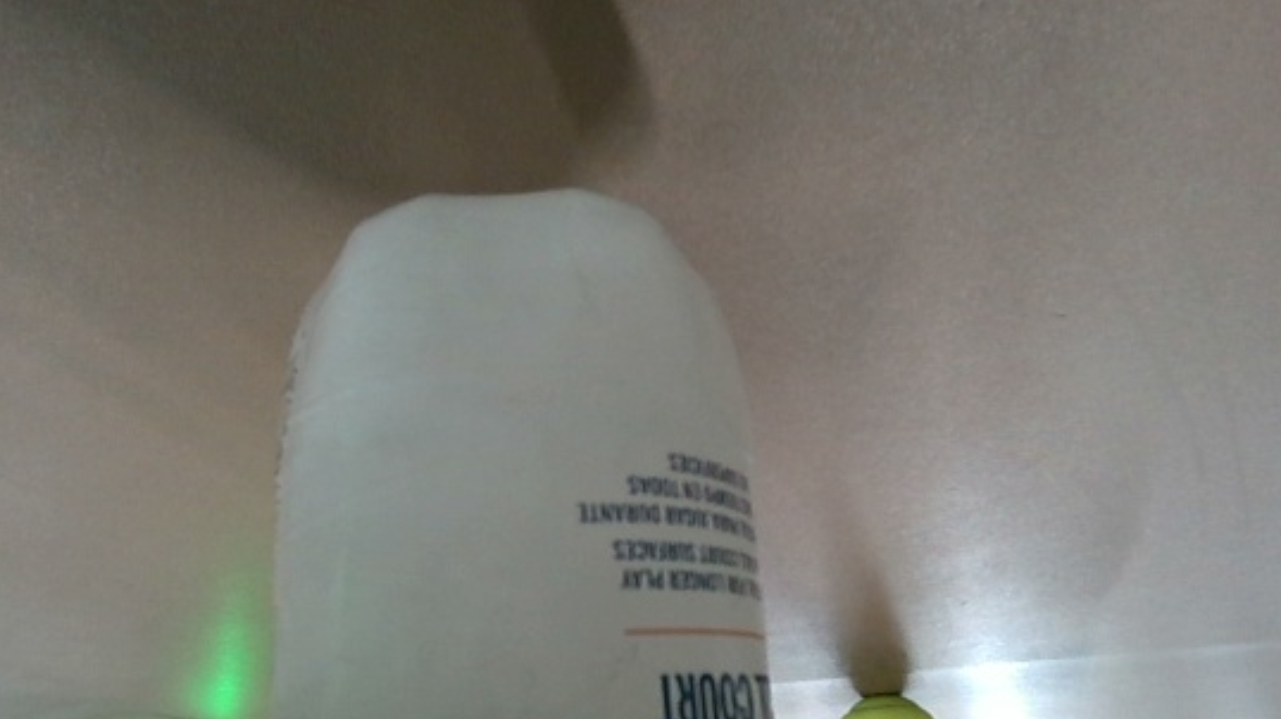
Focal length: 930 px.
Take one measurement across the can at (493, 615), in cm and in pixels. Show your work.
Physical size ≈ 6.3 cm
Endpoints: (277, 615), (763, 615)
Size in pixels = 763 - 277 = 486 px
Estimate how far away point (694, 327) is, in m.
0.13
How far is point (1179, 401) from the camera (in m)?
0.26
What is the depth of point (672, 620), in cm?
11.1
